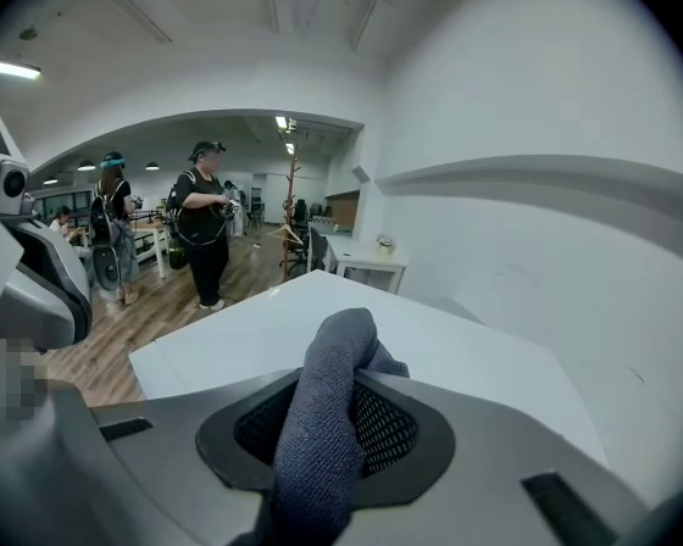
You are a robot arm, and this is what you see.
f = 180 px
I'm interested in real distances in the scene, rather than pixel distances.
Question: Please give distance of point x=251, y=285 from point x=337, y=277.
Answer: 227.3 centimeters

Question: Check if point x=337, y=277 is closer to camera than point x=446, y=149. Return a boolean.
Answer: true

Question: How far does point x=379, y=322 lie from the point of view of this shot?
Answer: 20.5 centimeters

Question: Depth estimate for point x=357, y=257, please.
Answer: 145.2 centimeters

